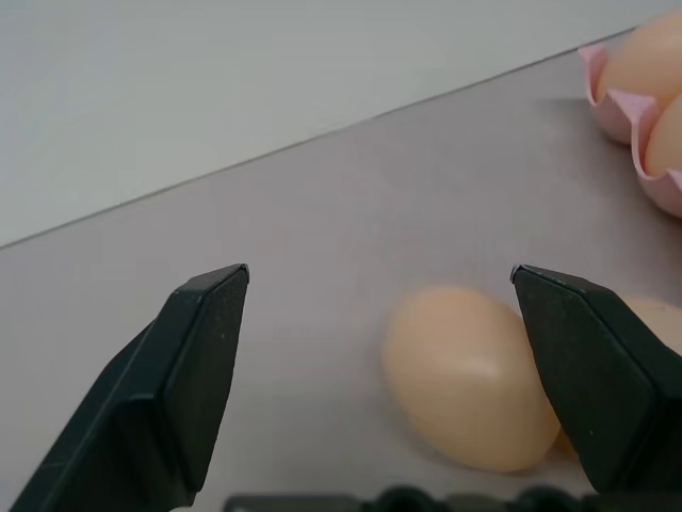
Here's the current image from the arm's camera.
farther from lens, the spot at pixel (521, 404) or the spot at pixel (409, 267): The spot at pixel (409, 267).
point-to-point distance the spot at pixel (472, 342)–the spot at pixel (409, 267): 5 centimeters.
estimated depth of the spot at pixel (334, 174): 18 centimeters.
